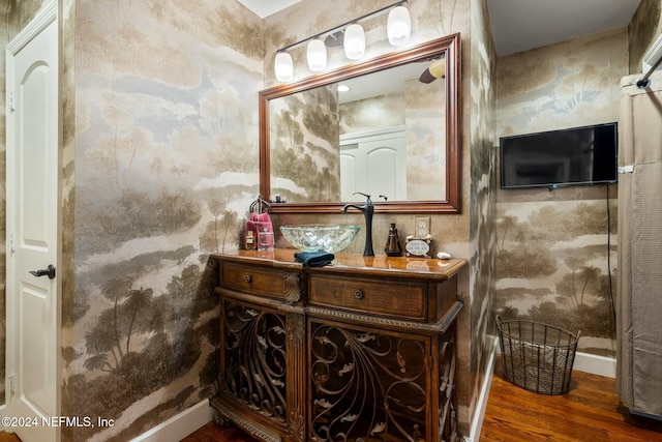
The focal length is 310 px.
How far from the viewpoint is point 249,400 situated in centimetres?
169

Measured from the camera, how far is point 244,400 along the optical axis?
1.72m

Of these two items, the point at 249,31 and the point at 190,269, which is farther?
the point at 249,31

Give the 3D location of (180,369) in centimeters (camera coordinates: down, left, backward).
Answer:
(82, 84, -172)

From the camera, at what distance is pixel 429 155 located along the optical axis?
1.63 metres

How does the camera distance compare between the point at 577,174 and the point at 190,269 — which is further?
the point at 577,174

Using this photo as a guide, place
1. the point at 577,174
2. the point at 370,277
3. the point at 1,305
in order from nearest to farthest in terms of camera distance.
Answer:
1. the point at 370,277
2. the point at 1,305
3. the point at 577,174

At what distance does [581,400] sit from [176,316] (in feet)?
8.58

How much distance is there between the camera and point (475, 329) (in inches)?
64.9

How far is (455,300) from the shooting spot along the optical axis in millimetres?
1496

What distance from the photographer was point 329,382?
1933 mm

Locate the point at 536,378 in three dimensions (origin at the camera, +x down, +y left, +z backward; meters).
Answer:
(1.11, -1.45, -2.17)

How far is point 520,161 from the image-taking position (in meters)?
2.56

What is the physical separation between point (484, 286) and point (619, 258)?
79cm

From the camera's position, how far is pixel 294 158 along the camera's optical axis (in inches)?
84.2

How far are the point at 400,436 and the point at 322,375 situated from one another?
524mm

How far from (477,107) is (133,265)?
6.48ft

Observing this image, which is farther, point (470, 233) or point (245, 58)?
point (245, 58)

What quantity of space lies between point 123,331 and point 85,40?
1.33 meters

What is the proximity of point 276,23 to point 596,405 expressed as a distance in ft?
10.9

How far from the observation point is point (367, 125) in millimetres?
1848

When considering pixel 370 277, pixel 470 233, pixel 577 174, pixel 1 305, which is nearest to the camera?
pixel 370 277

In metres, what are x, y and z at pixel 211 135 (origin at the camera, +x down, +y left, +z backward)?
(-0.52, 0.73, -1.88)
